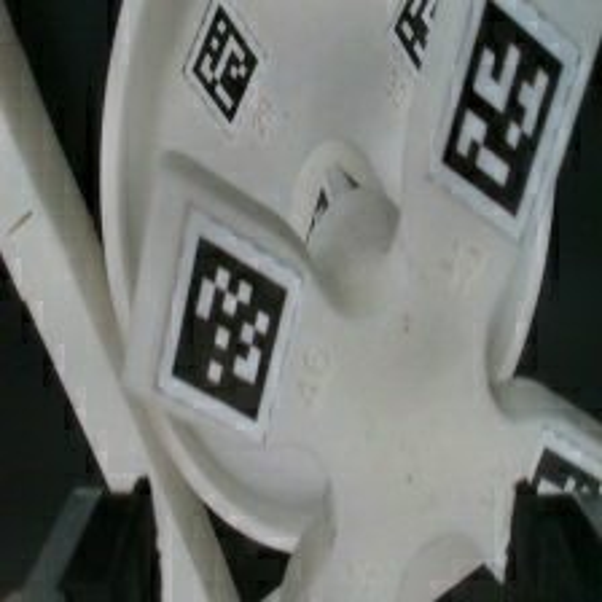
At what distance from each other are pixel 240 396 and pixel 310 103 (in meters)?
0.12

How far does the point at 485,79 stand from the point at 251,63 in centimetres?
12.0

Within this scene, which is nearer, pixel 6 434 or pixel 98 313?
pixel 98 313

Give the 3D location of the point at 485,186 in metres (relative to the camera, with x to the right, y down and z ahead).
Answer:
(0.039, -0.013, 0.093)

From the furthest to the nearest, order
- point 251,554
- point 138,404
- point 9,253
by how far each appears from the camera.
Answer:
point 251,554
point 138,404
point 9,253

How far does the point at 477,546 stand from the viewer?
0.374 feet

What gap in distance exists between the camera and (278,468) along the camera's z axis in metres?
0.23

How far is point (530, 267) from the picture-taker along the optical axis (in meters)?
0.21

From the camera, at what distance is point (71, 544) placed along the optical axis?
68 millimetres

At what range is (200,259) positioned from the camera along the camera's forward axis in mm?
89

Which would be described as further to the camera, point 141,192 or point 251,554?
point 251,554

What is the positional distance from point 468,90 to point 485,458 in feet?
0.17

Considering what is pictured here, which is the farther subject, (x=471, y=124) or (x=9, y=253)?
(x=9, y=253)

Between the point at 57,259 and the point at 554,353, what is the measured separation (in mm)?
247

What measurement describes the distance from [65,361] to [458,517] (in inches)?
6.15

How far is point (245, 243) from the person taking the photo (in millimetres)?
90

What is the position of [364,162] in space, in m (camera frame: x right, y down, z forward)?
(0.028, -0.036, 0.201)

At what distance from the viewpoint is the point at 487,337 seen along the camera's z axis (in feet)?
0.33

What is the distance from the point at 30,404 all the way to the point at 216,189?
6.90 inches

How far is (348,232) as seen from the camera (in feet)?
0.42

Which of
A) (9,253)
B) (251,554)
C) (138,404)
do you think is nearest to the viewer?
(9,253)

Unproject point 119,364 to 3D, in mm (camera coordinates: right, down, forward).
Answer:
(-82, 17, 188)

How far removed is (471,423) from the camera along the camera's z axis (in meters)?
0.11
